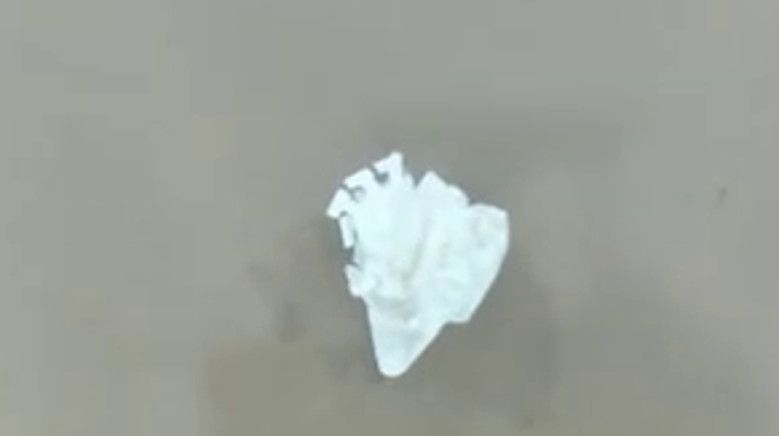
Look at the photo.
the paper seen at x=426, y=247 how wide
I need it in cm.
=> Approximately 5.2 centimeters.
